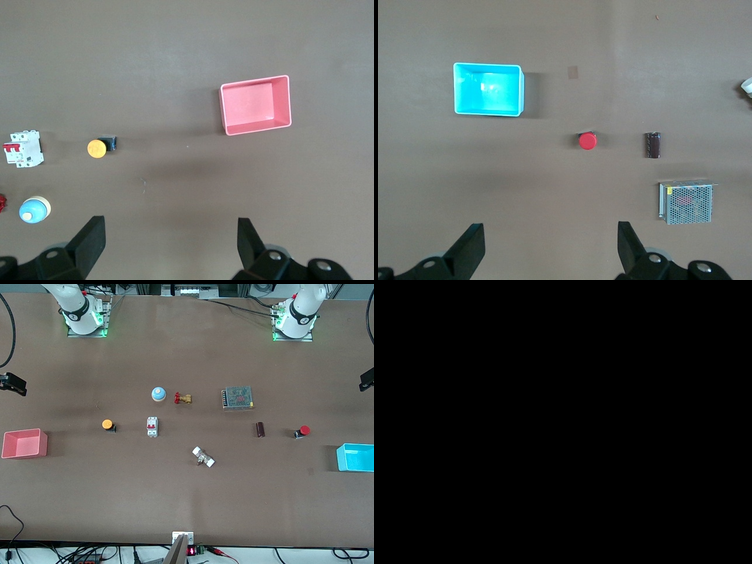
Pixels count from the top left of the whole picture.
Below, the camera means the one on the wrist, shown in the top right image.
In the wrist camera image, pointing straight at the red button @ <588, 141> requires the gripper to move up.
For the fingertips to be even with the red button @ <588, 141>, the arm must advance 33.0 cm.
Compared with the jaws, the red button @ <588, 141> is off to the right.
